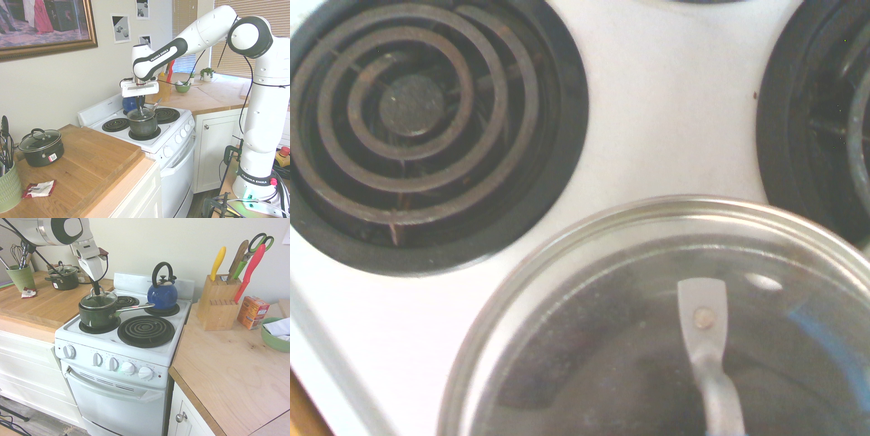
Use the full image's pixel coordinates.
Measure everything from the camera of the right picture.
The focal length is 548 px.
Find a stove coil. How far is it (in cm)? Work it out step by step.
Location: (409, 101)
Edges: (311, 188), (515, 33)
Size in the image = sqrt((515 - 311)^2 + (188 - 33)^2) = 256 px
Physical size ≈ 13.5 cm
Distance from the camera = focal length * physical size / size in the image = 548 * 13.5 / 256 = 28.9 cm
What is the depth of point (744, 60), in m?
0.297
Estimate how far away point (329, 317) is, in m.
0.285
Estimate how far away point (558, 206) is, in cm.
28.8
